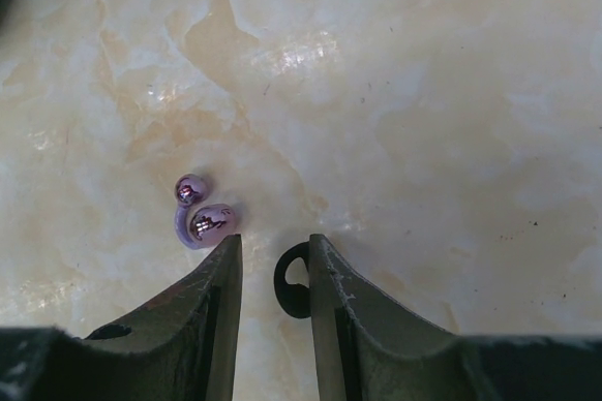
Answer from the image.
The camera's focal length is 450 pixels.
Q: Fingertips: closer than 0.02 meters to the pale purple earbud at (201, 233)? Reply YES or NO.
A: NO.
